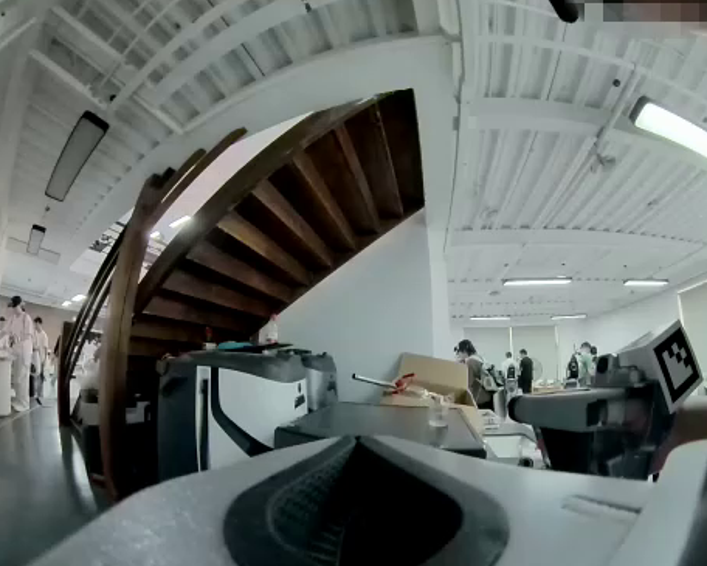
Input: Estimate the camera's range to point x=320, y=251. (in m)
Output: approx. 2.077 m
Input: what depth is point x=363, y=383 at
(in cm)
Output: approx. 200.0 cm
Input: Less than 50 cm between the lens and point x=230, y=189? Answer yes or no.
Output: no
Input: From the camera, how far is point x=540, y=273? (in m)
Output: approx. 3.705 m
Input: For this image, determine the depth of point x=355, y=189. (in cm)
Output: approx. 172.4 cm
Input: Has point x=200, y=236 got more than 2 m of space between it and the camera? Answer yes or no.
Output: no
